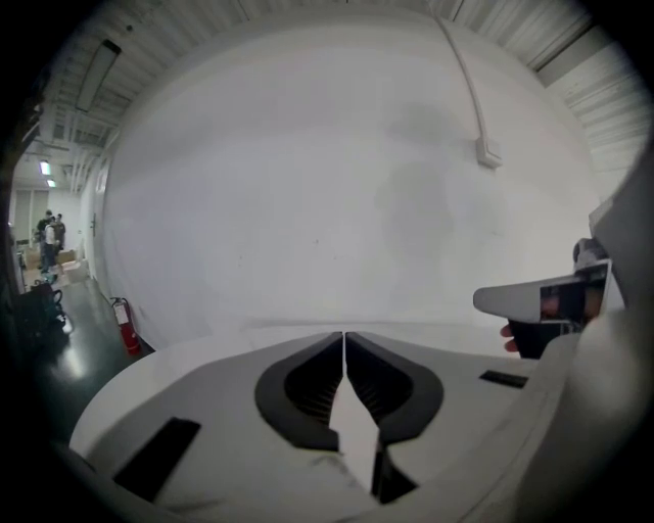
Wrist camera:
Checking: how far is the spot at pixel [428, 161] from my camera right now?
Its depth is about 36.6 cm.
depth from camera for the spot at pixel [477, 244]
It's about 37.9 cm away.
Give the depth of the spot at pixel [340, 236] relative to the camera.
40.7 cm, roughly.
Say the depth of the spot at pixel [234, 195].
Roughly 41.0 cm.
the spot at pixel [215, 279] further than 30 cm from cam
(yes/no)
yes
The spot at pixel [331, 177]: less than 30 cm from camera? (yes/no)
no
